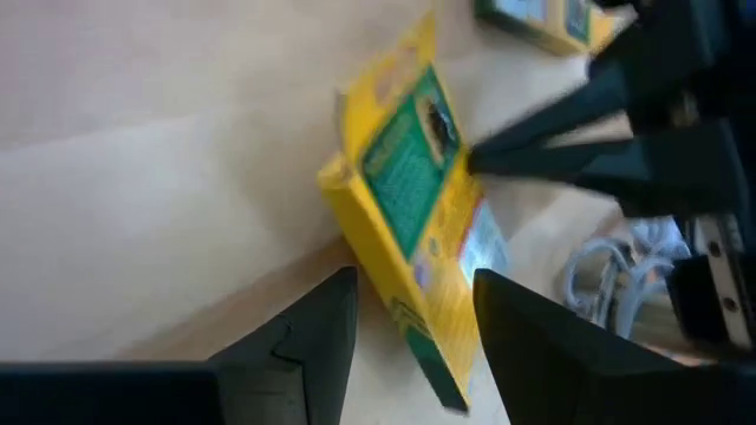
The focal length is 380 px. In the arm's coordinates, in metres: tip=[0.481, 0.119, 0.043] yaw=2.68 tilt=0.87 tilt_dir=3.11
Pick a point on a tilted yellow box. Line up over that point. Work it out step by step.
Tilted yellow box: pixel (416, 236)
Where the gripper would land: (416, 282)
Gap right in the image ≈ -0.002 m
Gap up in the image ≈ 0.013 m
Image right, in the arm's axes = (cos(yaw), sin(yaw)) = (cos(2.68), sin(2.68)) = (-0.895, 0.445)
Image up, in the arm's axes = (-sin(yaw), cos(yaw)) = (-0.445, -0.895)
Move = gap right × image right + gap up × image up = -0.002 × (-0.895, 0.445) + 0.013 × (-0.445, -0.895) = (-0.004, -0.013) m
Target = tip + move = (0.481, 0.119) + (-0.004, -0.013) = (0.477, 0.106) m
Distance to move = √((-0.004)² + (-0.013)²) = 0.014 m
Lined up before the move (within 0.02 m)? 0.014 < 0.02, so yes
